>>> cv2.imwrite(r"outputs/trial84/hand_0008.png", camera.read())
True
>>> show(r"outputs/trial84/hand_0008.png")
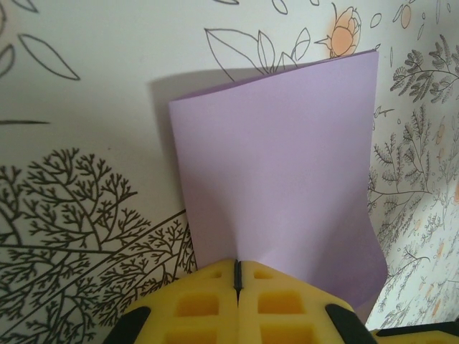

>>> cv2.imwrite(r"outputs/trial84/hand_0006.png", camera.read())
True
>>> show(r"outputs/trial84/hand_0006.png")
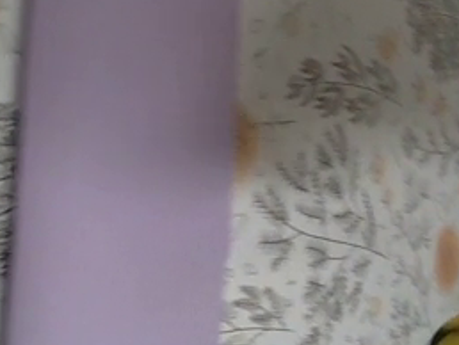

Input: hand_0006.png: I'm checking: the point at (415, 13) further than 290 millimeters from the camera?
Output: yes
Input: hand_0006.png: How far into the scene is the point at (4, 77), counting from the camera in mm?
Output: 180
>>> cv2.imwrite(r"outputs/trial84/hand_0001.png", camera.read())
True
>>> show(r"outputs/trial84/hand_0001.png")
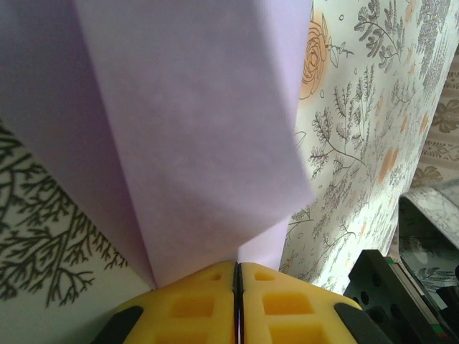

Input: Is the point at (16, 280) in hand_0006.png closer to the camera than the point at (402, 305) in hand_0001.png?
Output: no
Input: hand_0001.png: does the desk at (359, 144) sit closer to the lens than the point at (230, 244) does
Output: no
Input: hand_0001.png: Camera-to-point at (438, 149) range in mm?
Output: 574
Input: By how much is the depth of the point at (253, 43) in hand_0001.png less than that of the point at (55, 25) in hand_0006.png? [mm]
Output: 117
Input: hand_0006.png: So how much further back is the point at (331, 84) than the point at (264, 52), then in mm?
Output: 43
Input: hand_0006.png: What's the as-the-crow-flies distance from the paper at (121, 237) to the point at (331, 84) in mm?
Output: 142
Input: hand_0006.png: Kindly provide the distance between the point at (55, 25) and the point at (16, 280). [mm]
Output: 71
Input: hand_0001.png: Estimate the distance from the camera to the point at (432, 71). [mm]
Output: 348
